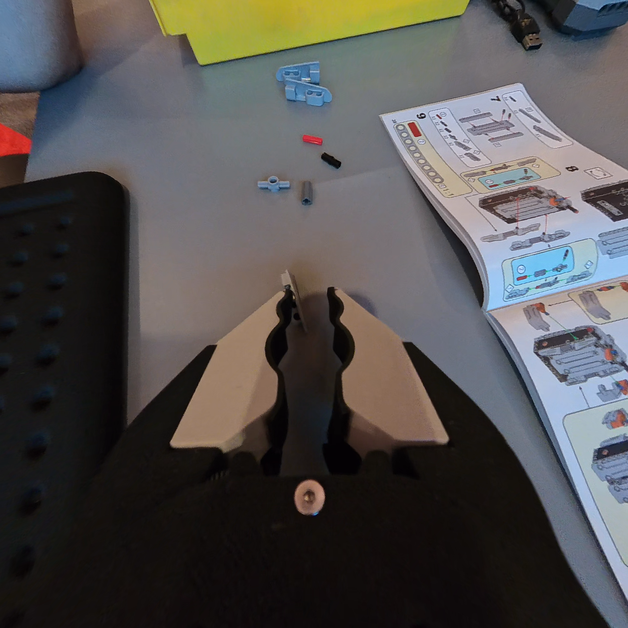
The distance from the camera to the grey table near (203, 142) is 21.4 cm.
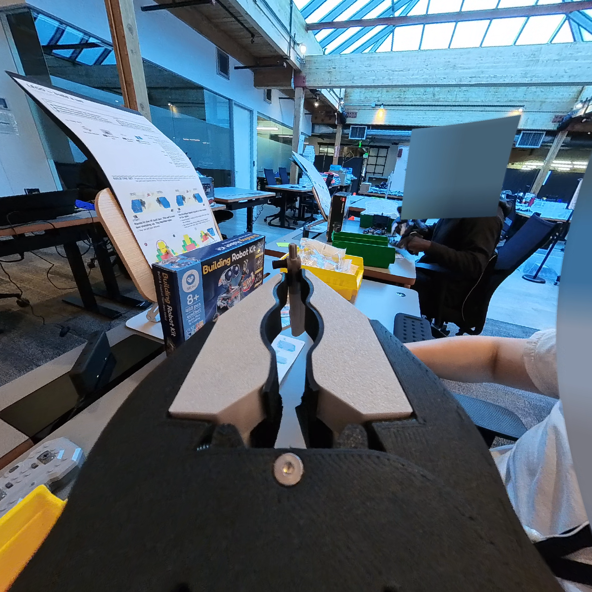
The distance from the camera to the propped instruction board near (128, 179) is 48.8 cm.
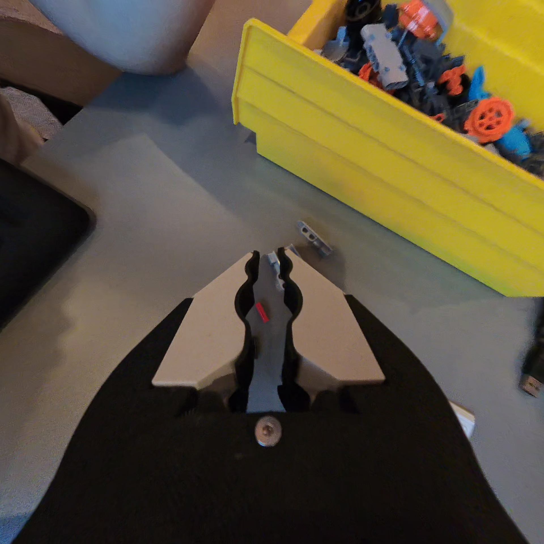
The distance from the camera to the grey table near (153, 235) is 18.4 cm.
